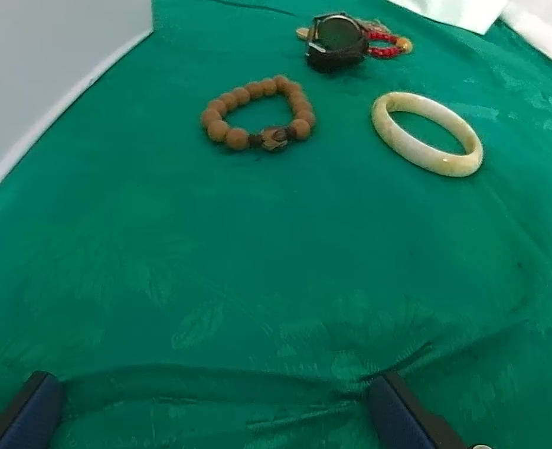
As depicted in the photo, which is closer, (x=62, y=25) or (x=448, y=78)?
(x=62, y=25)

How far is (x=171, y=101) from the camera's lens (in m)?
0.21

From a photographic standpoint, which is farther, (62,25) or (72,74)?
(72,74)

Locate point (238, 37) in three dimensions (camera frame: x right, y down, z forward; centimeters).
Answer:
(-2.7, -16.8, 29.3)

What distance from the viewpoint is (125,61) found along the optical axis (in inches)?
9.67

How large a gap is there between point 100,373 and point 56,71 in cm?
17.9

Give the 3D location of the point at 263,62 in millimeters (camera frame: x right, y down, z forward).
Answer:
(-6, -125, 259)

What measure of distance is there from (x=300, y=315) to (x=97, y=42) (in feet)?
0.74

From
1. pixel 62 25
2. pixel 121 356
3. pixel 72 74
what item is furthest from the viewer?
pixel 72 74

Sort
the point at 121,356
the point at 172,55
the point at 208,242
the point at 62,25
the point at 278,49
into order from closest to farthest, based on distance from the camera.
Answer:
1. the point at 121,356
2. the point at 208,242
3. the point at 62,25
4. the point at 172,55
5. the point at 278,49

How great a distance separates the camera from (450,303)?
13.6cm

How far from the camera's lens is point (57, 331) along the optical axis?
0.341 feet

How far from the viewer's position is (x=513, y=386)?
11.4 centimetres

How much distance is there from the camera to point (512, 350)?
0.12 m

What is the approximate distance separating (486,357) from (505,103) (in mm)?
289

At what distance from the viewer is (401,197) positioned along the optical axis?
0.573 ft

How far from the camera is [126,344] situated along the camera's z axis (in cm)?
10.5

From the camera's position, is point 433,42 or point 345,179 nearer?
point 345,179

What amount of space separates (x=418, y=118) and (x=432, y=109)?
15mm

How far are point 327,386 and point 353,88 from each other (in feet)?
0.69

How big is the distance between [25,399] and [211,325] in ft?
0.21

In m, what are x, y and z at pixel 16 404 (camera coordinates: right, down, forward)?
(-0.068, 0.046, 0.068)

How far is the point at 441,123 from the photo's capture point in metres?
0.23
